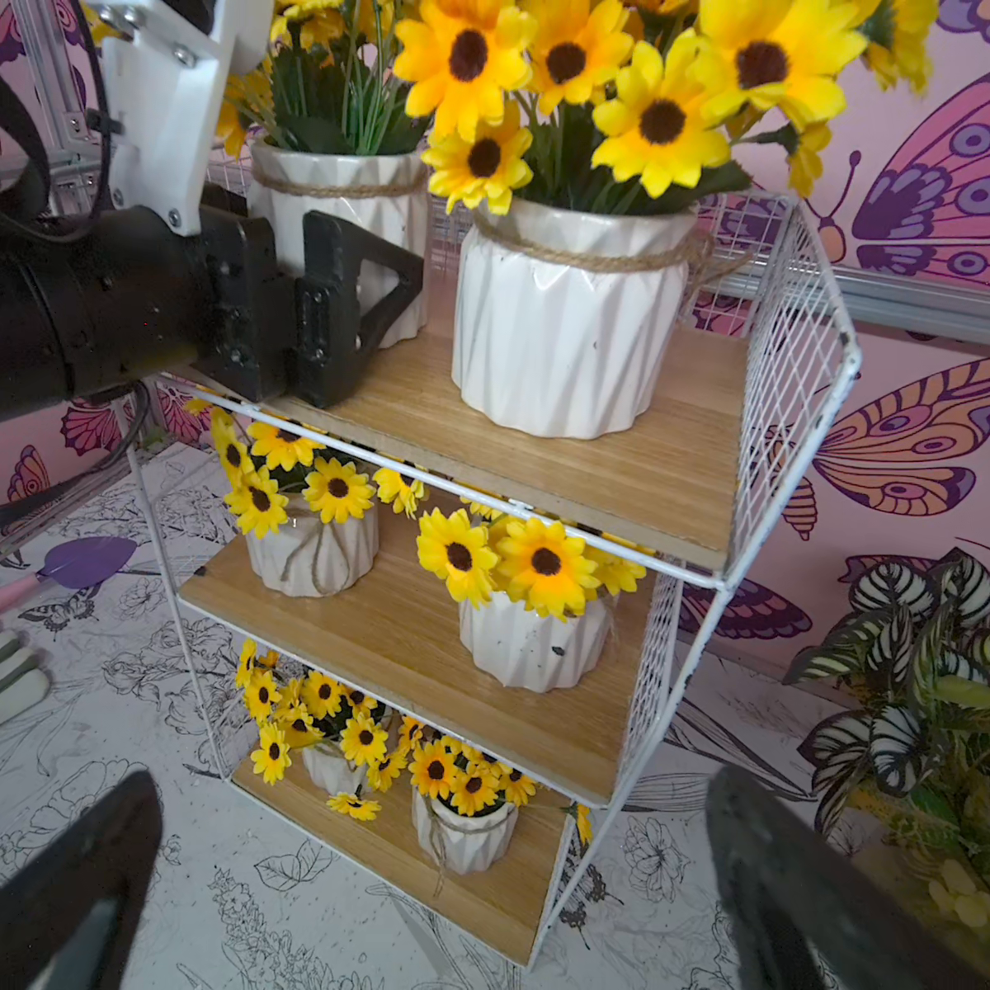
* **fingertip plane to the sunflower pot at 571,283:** 14.0 cm
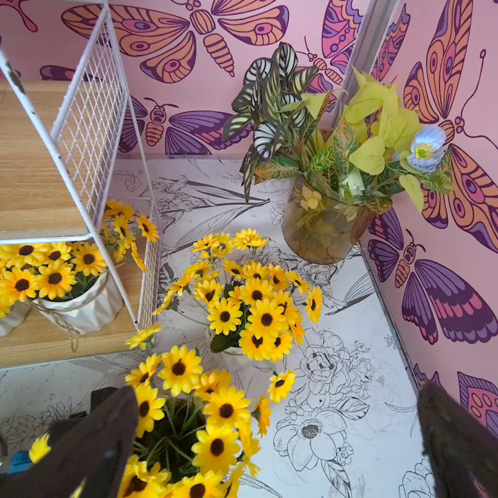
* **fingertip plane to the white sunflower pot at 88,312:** 21.7 cm
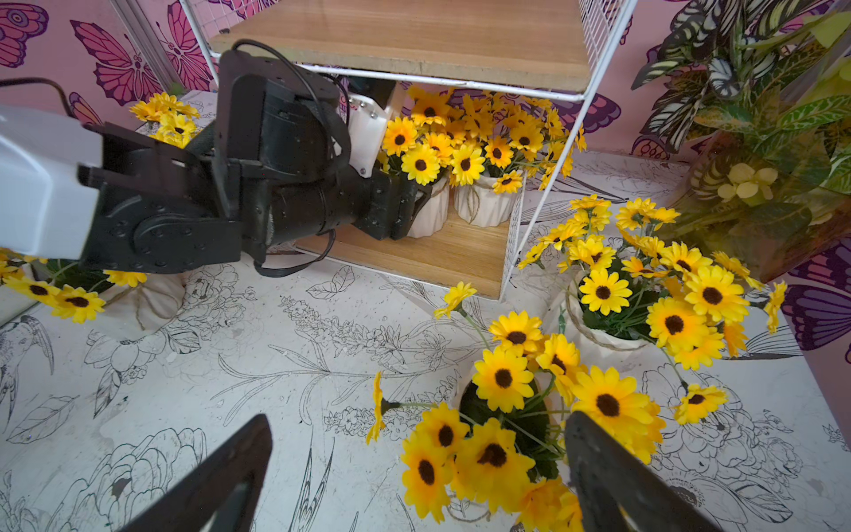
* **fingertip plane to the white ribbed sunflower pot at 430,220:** 33.2 cm
